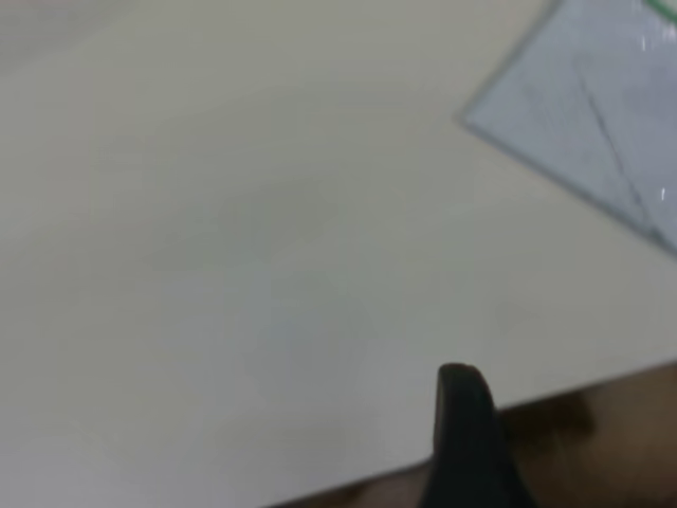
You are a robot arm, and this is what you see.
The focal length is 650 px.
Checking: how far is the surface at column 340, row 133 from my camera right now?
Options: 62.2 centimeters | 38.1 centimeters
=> 62.2 centimeters
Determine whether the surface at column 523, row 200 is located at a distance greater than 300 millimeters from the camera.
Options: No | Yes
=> Yes
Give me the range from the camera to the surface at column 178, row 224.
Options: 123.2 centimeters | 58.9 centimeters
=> 58.9 centimeters
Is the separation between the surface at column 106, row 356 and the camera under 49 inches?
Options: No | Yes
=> Yes
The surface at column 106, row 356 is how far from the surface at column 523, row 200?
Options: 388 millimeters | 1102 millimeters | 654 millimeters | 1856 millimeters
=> 388 millimeters
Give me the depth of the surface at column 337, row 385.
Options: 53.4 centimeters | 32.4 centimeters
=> 53.4 centimeters
